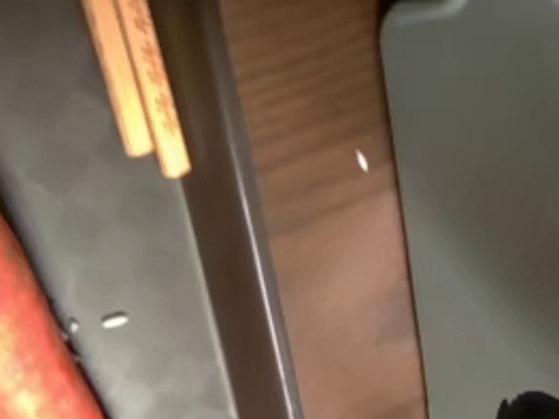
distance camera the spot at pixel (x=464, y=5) 16.8 centimeters
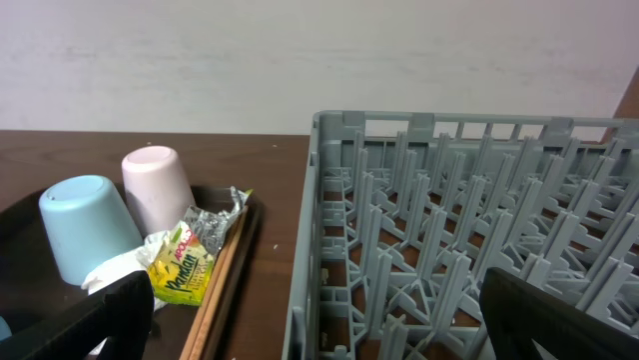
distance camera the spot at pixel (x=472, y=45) 53.0 centimeters
